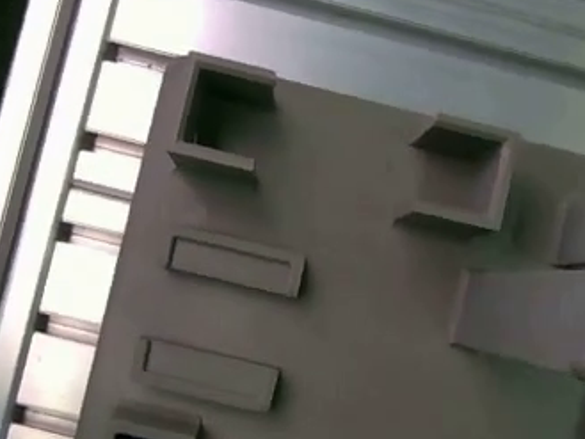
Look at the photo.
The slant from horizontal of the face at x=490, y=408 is 1°.
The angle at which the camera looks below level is 84°.
